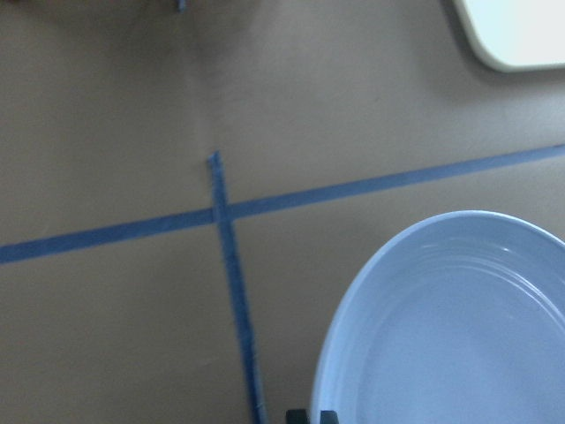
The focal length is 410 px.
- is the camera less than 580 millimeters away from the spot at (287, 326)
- Yes.
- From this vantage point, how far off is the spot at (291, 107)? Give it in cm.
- Depth: 28.9 centimeters.
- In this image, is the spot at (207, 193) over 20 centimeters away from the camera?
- Yes.
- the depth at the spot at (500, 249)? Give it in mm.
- The depth is 229 millimeters.
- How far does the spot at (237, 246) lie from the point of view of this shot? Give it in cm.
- It's 25.5 centimeters away.
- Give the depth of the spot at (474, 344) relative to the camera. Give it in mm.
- About 226 millimeters.
